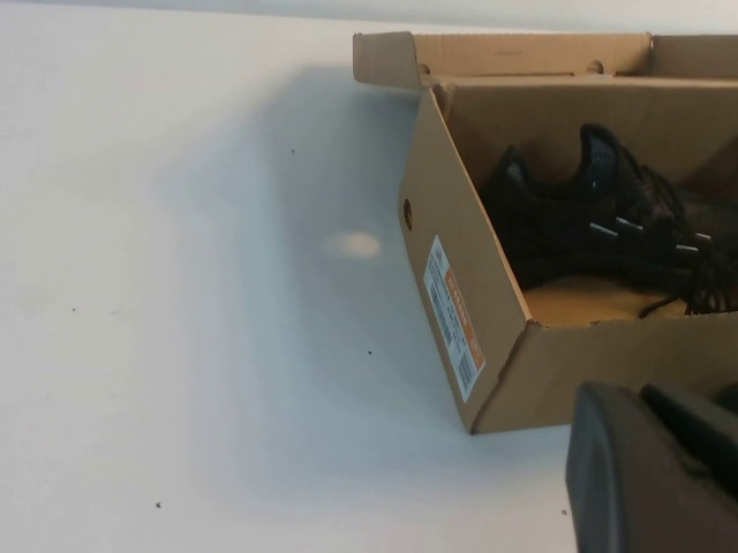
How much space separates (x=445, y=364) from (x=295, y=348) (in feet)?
0.341

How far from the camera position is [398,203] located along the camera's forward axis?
1.857 feet

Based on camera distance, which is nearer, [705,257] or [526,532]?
[526,532]

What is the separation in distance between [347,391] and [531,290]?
0.174 metres

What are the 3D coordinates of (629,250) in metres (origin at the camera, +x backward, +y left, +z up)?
(-0.523, -0.196, 0.031)

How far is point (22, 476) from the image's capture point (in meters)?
0.401

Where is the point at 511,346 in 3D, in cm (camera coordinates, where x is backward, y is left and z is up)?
(-38.1, -8.0, -2.9)

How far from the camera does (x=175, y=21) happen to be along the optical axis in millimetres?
709

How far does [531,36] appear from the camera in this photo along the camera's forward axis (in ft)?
2.320

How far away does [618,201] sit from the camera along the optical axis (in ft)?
1.653

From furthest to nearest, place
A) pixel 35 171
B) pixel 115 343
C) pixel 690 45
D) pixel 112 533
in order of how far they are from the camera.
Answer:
1. pixel 690 45
2. pixel 35 171
3. pixel 115 343
4. pixel 112 533

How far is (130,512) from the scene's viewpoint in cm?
39.7

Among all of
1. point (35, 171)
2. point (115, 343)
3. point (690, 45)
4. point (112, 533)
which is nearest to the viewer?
point (112, 533)

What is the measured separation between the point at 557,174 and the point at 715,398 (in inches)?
8.30

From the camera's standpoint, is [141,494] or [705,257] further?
[705,257]

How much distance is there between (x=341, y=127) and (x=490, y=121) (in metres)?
0.169

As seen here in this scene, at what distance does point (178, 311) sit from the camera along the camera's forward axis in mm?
488

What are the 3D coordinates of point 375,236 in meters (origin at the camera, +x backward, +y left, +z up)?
(-0.560, -0.008, 0.045)

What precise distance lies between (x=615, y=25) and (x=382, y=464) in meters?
0.653

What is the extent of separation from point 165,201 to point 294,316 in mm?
149

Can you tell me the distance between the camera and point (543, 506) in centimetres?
43.4

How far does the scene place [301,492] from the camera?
418 millimetres
